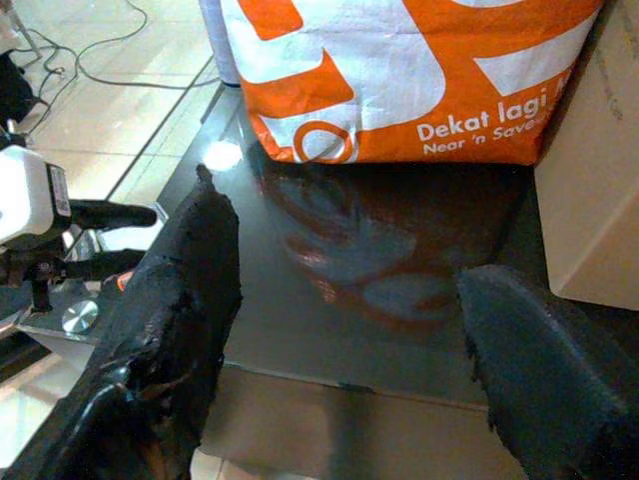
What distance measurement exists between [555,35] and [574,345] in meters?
0.281

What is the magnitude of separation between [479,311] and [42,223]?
234mm

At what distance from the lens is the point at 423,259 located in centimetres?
32.9

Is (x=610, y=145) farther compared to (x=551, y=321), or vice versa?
(x=610, y=145)

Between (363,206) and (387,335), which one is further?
(363,206)

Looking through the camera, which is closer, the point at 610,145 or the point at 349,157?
the point at 610,145

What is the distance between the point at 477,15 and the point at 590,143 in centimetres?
11.2

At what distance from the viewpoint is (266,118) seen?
38.3 cm

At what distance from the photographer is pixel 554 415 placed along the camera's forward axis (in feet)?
0.220

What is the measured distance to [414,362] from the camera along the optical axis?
0.275 meters

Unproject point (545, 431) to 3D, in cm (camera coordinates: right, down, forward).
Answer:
(4.0, 3.4, 7.0)

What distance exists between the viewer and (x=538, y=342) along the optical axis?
70 millimetres

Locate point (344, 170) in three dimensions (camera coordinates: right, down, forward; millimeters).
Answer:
(29, -66, 406)

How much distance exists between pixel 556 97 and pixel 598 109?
0.055m

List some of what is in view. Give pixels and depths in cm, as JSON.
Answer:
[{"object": "orange bag", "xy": [419, 70], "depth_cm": 29.5}]

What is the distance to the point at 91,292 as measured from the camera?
326mm

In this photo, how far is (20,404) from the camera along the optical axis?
0.887m

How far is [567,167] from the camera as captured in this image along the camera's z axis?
29.0 cm
